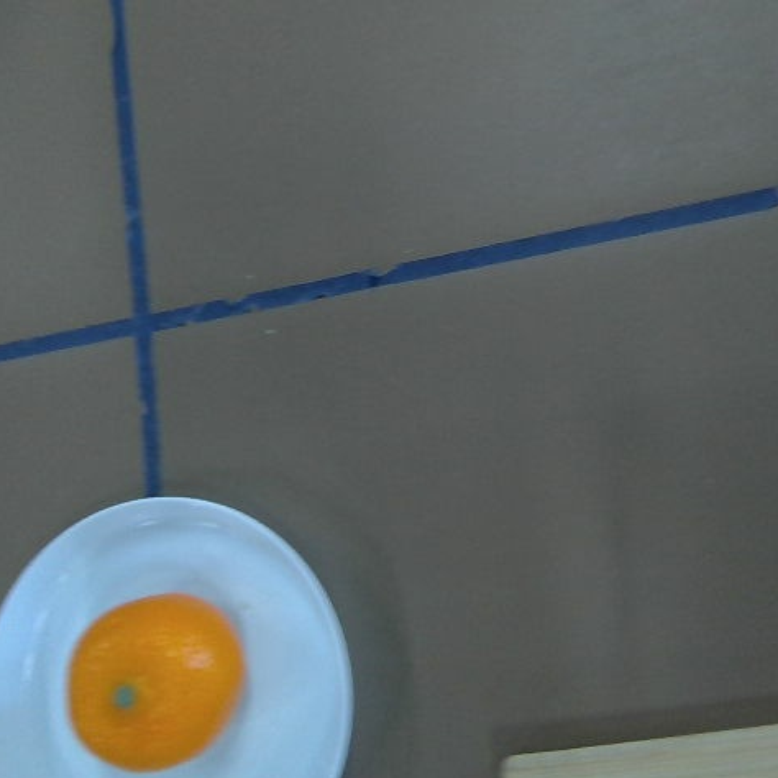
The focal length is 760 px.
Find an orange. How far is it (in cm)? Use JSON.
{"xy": [156, 668], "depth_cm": 34.5}
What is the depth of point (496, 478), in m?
0.36
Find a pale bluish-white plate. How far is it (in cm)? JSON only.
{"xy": [153, 545], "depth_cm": 38.3}
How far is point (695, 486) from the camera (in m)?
0.35
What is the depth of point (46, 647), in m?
0.39
